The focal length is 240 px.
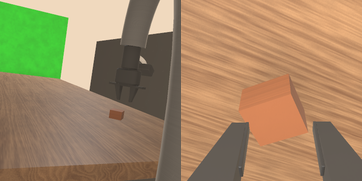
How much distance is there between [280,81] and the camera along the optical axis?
164 millimetres

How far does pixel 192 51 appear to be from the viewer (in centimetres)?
15.8

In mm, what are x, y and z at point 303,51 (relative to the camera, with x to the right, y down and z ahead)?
(22, -26, 158)

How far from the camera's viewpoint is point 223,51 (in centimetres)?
15.8

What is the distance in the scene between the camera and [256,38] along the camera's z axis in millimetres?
153

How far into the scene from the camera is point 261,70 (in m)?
0.166

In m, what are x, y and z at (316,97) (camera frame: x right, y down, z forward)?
(0.034, 0.005, 0.180)

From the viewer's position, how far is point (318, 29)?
149 mm

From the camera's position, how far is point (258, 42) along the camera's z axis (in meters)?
0.154

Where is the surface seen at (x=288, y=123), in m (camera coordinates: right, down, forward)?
(0.012, 0.022, 0.161)

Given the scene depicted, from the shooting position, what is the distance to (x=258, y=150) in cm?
21.3

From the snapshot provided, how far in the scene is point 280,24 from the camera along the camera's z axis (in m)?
0.147
